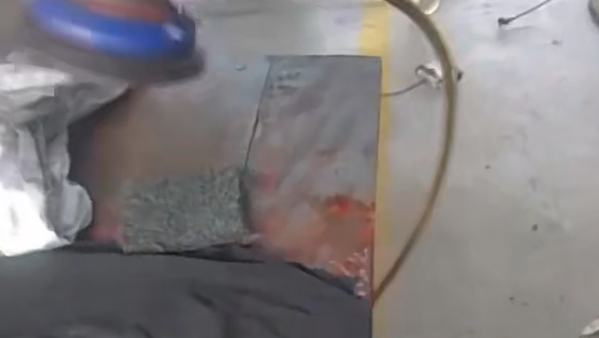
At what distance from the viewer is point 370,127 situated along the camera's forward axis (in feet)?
1.758

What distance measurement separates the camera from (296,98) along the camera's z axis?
57.1 cm

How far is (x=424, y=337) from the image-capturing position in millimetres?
1170

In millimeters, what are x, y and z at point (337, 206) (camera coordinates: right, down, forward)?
(28, 27, 475)

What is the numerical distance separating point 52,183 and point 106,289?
0.307 ft

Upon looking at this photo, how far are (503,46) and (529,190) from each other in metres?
0.586

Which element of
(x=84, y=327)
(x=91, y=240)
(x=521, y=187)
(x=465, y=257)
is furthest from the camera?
(x=521, y=187)

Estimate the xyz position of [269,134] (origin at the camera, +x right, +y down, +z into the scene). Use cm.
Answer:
(-2.4, -2.8, 53.2)

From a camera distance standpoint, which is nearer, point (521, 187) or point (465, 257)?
point (465, 257)

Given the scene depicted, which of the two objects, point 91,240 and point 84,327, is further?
point 91,240

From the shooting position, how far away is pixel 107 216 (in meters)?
0.499

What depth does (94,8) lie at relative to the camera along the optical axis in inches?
14.28

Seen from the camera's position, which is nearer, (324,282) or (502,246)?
(324,282)

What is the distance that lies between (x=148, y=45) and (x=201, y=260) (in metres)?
0.147

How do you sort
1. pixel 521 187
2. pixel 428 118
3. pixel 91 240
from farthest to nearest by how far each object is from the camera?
pixel 428 118
pixel 521 187
pixel 91 240

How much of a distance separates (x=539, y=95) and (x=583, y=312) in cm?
60.4

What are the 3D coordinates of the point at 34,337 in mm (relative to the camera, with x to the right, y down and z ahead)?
(-165, 105, 421)

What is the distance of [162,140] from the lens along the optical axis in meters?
0.549

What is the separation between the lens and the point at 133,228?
0.460 meters

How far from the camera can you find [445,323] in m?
1.180

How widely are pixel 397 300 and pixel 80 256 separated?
832 millimetres

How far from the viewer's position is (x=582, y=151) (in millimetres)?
1473

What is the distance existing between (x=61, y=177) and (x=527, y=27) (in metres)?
1.591
